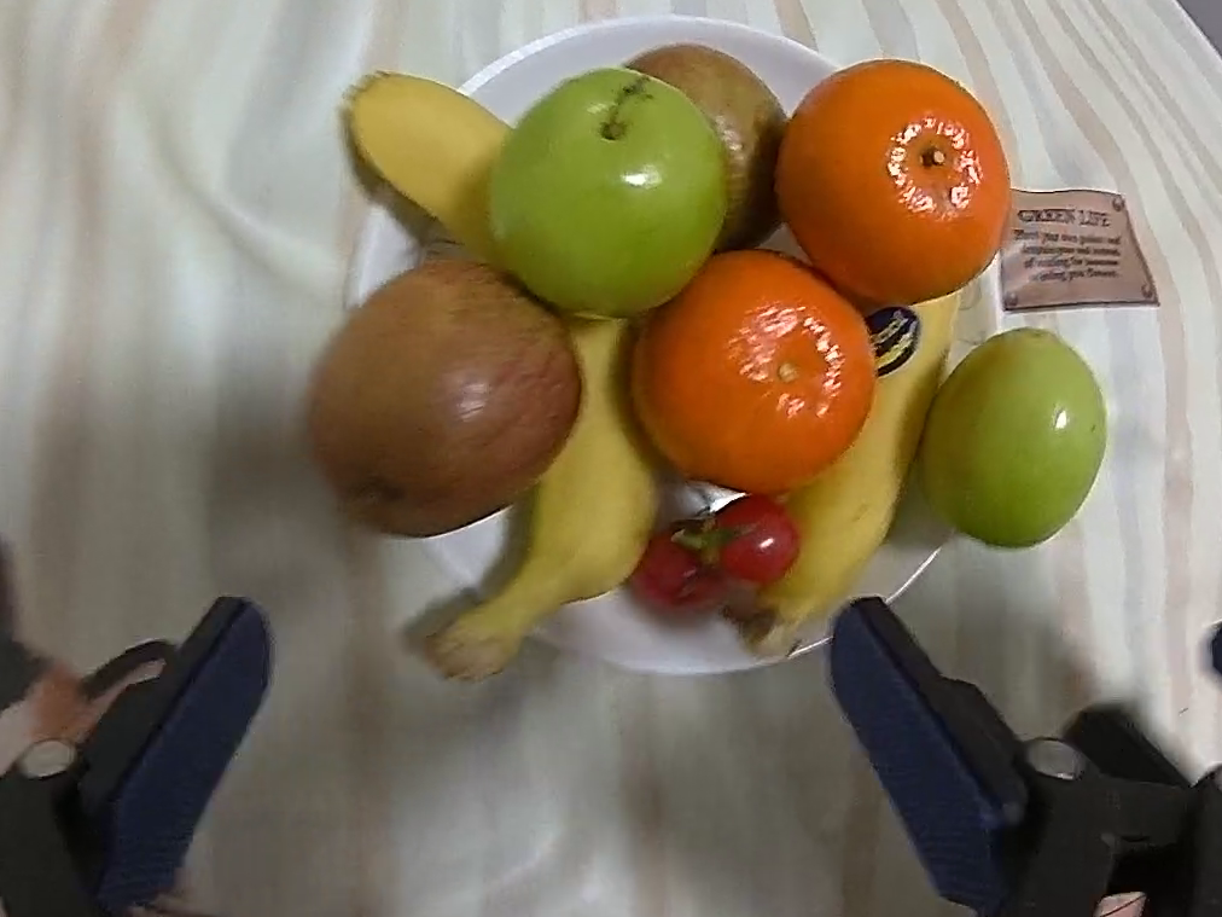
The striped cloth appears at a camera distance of 18.2 cm.
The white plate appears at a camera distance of 21.1 cm.
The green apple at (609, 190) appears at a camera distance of 14.9 cm.
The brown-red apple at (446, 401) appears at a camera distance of 16.0 cm.
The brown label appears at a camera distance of 22.2 cm.
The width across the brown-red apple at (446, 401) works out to 5.8 cm.
